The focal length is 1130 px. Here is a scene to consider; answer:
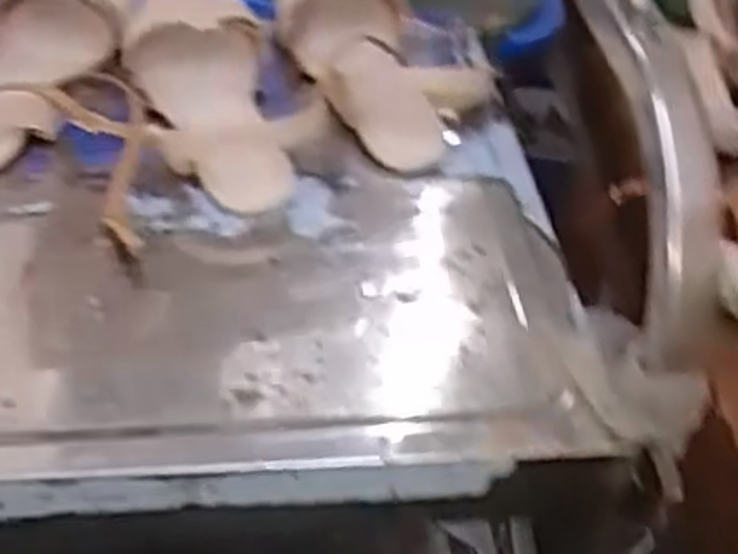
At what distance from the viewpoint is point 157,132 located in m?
0.674

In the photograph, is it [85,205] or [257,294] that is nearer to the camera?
[257,294]

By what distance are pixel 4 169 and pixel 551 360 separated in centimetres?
35.9

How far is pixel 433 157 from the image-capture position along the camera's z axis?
29.02 inches

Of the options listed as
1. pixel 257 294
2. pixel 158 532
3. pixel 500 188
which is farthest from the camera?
pixel 158 532

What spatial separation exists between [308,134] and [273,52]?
0.153 meters

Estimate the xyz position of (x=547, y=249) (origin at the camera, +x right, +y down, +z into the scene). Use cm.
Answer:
(10.5, -1.6, 66.0)

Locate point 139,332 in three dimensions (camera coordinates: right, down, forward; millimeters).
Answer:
(-123, 30, 606)

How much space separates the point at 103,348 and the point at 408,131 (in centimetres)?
25.3

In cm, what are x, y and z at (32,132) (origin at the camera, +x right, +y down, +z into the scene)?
(-20.7, -8.8, 69.9)

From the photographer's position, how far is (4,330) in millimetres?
588

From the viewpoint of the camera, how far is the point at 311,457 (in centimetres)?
53.0

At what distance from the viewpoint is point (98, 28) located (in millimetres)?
801

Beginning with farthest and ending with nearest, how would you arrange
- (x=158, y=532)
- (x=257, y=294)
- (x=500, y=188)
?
(x=158, y=532), (x=500, y=188), (x=257, y=294)

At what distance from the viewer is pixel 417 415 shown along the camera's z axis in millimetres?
561

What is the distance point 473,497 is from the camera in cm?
55.4

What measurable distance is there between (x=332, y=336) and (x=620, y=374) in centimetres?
15.5

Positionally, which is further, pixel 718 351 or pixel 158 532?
pixel 158 532

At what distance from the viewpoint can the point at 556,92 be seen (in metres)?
2.144

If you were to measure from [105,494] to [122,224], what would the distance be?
0.629 feet

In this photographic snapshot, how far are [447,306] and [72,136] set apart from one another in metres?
0.261

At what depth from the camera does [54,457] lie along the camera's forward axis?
20.50 inches
